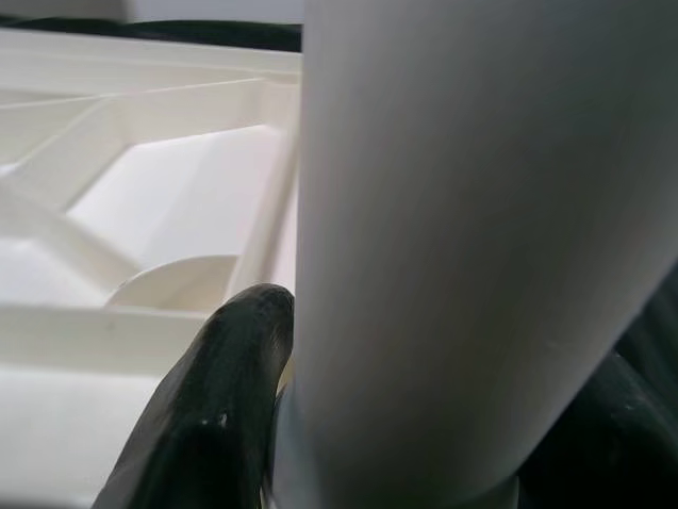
Give the depth of pixel column 252, row 342 relative to the camera.
A: 68 millimeters B: 37 millimeters
Answer: A
Give the depth of pixel column 282, row 443 relative to the camera.
A: 14 millimeters B: 7 millimeters C: 30 millimeters D: 65 millimeters
Answer: D
Give the depth of pixel column 178, row 146 relative to the camera.
A: 42 millimeters B: 248 millimeters C: 137 millimeters D: 76 millimeters
Answer: B
Give the depth of pixel column 527, row 444 relative to the camera.
A: 112 millimeters B: 59 millimeters
Answer: B
Give the depth of pixel column 150, row 233 relative to the camera.
A: 176 millimeters B: 86 millimeters
Answer: A
Give the depth of pixel column 512, row 133 relative to the camera.
A: 21 millimeters B: 42 millimeters
Answer: B
